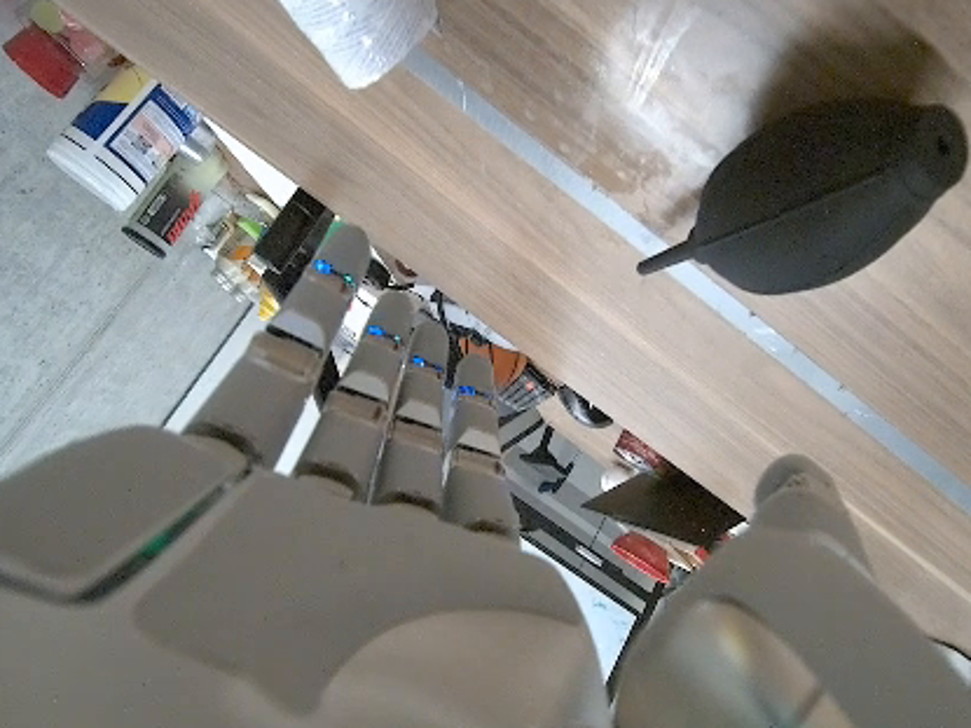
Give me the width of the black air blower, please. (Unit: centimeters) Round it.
5 cm.
